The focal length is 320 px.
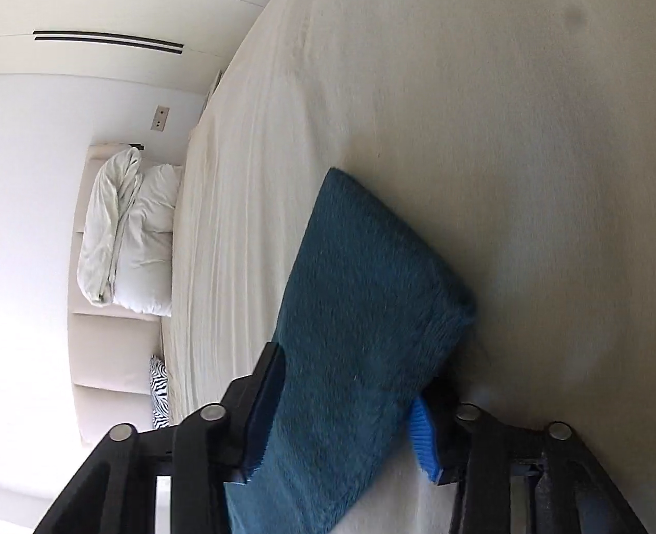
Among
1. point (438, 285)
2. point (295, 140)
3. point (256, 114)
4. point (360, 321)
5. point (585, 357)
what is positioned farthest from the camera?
point (256, 114)

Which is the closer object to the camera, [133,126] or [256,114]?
[256,114]

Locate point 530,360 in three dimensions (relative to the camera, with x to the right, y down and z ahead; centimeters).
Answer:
(5.9, 2.8, 7.8)

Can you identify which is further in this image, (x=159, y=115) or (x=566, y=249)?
(x=159, y=115)

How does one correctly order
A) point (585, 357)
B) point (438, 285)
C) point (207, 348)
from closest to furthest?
point (585, 357)
point (438, 285)
point (207, 348)

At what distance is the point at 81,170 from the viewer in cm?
137.0

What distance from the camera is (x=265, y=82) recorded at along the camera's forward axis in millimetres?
304

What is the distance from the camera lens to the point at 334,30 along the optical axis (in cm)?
19.2

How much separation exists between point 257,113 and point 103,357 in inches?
68.05

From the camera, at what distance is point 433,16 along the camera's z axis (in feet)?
0.38

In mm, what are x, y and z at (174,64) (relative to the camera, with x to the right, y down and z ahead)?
(-821, -1068, 1316)

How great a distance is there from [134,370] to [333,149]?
1.81 metres

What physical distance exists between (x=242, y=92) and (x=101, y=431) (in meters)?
2.03

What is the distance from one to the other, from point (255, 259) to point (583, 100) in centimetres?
23.9

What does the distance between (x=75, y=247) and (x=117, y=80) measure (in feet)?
3.36

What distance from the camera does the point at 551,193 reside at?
0.08m

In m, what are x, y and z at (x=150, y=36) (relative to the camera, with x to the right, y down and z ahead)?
(-0.841, -1.070, 1.042)

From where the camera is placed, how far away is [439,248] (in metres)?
0.11

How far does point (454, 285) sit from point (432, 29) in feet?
0.40

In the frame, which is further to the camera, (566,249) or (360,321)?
(360,321)

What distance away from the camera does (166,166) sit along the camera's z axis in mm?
1078

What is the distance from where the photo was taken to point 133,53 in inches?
45.22

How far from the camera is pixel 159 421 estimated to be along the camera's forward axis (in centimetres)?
139.5
